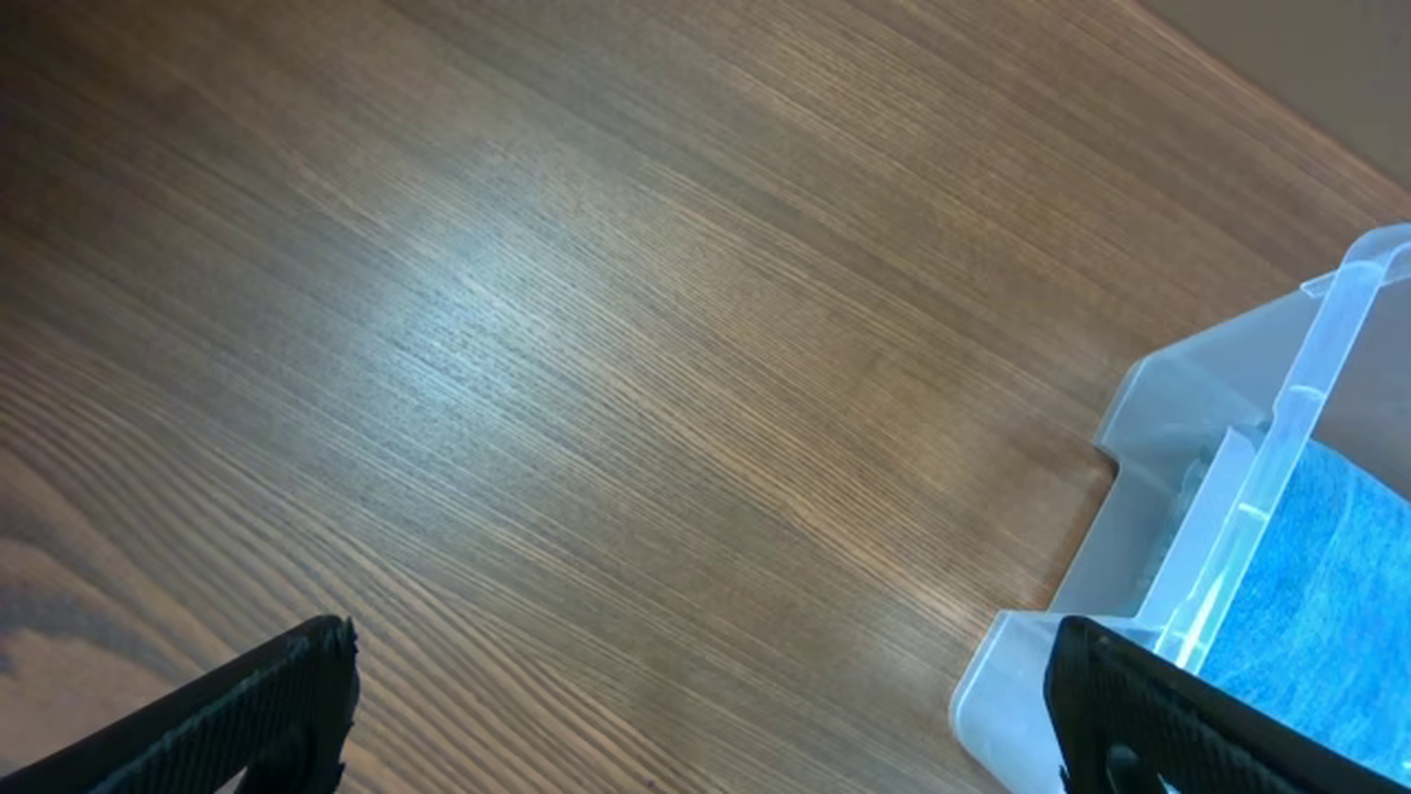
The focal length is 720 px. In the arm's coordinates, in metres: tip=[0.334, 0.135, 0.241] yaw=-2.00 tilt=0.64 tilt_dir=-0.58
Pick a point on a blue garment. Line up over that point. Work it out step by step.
Blue garment: at (1310, 651)
Spot straight below the gripper: (642, 558)
Offset right in the picture ≈ 0.289 m
Offset up in the picture ≈ -0.036 m
Picture right, in the arm's axes = (cos(yaw), sin(yaw)) = (cos(-2.00), sin(-2.00)) = (-0.416, -0.909)
Picture up, in the arm's axes = (-sin(yaw), cos(yaw)) = (0.909, -0.416)
Move = offset right × picture right + offset up × picture up = 0.289 × (-0.416, -0.909) + (-0.036) × (0.909, -0.416) = (-0.153, -0.248) m
New position = tip + move = (0.334, 0.135) + (-0.153, -0.248) = (0.181, -0.113) m
Length of the move = √((-0.153)² + (-0.248)²) = 0.291 m
Lined up before the move (within 0.02 m)? 0.291 ≥ 0.02, so no
